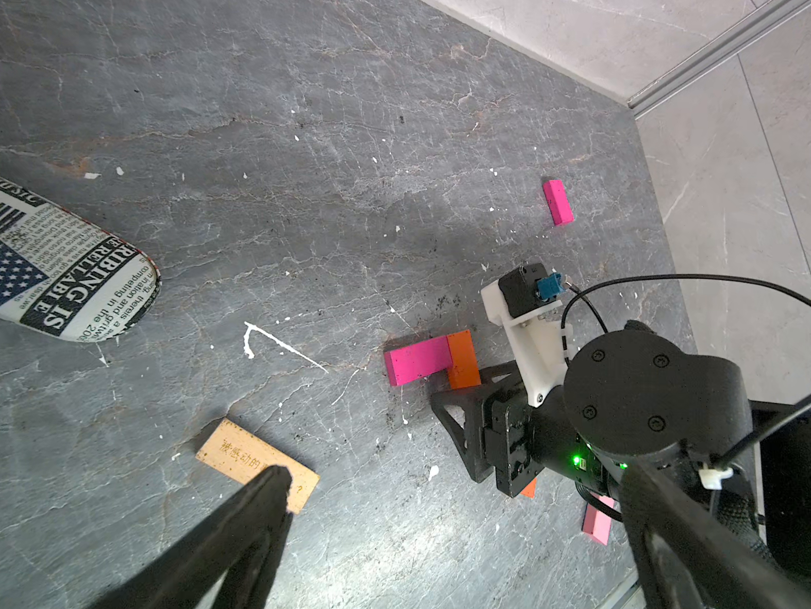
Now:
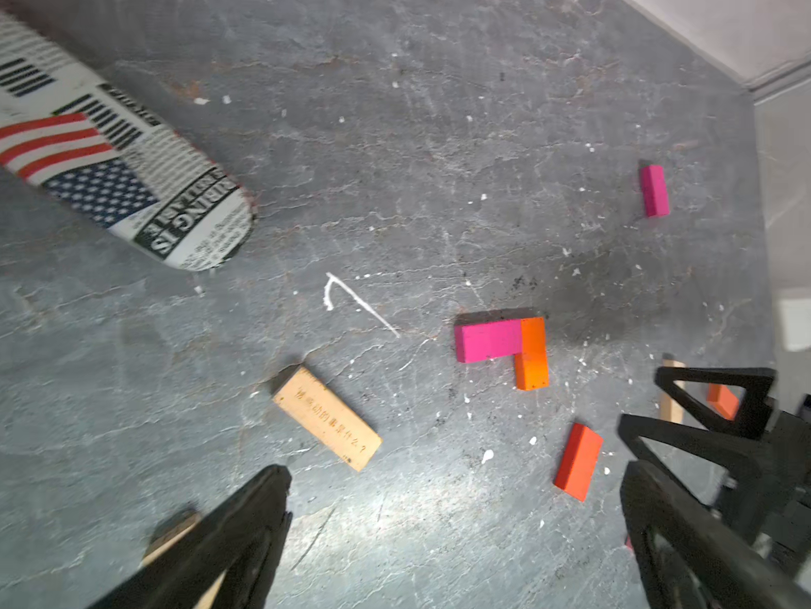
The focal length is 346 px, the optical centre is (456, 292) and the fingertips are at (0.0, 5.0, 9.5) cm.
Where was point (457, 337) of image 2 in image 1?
[387, 362]
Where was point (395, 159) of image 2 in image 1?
[304, 205]
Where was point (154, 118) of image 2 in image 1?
[37, 199]
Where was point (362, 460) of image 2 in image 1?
[299, 500]
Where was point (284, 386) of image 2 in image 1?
[207, 441]
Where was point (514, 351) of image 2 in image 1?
[445, 366]
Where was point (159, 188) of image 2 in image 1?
[47, 265]
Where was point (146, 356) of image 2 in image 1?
[46, 439]
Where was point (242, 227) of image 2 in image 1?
[145, 291]
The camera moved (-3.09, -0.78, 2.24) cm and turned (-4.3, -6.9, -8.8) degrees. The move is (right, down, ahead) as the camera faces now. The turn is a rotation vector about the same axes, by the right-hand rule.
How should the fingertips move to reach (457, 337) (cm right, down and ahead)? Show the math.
Match in image 1: (387, 362)
Lens distortion: small
Corrected for the turn = (387, 362) rotated by (4.3, 6.9, 8.8) degrees = (422, 327)
Shift in x = 422 - 457 = -35 px
Pixels from centre = 422 - 456 = -34 px
Depth = (focal length * move right - pixels from centre * move ahead) / shift = (346 * (-3.09) - (-34) * 2.24) / (-35) = (-1069.14 - (-76.16)) / (-35) = -992.98 / (-35) = 28.4 cm
Right of the camera: about 0.1 cm
Down from the camera: about 3.4 cm
From the fingertips = (right, down, depth) - fingertips = (0.1, 3.4, 28.4) - (0.0, 5.0, 9.5) = (0.1, -1.6, 18.9) cm
Between the fingers? no
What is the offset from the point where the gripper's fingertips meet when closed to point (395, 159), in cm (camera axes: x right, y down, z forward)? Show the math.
Match in image 1: (304, 205)
Lens distortion: small
Corrected for the turn = (304, 205) rotated by (4.3, 6.9, 8.8) degrees = (365, 162)
Shift in x = 365 - 395 = -30 px
Pixels from centre = 365 - 456 = -91 px
Depth = (focal length * move right - pixels from centre * move ahead) / shift = (346 * (-3.09) - (-91) * 2.24) / (-30) = (-1069.14 - (-203.84)) / (-30) = -865.3 / (-30) = 28.8 cm
Right of the camera: about -5.1 cm
Down from the camera: about -10.4 cm
From the fingertips = (right, down, depth) - fingertips = (-5.1, -10.4, 28.8) - (0.0, 5.0, 9.5) = (-5.1, -15.4, 19.3) cm
Between the fingers? no
